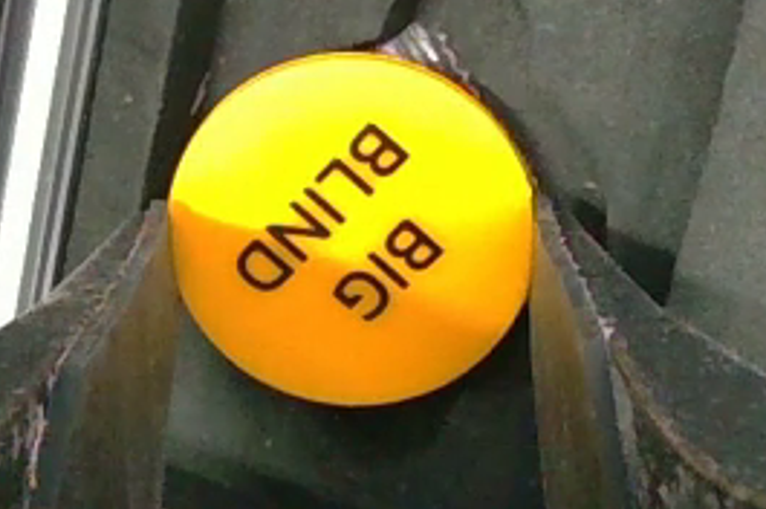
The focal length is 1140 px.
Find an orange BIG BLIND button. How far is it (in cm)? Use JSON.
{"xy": [351, 200], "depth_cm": 14.6}
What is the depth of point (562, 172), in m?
0.15
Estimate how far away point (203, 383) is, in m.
0.17
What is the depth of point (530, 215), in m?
0.14
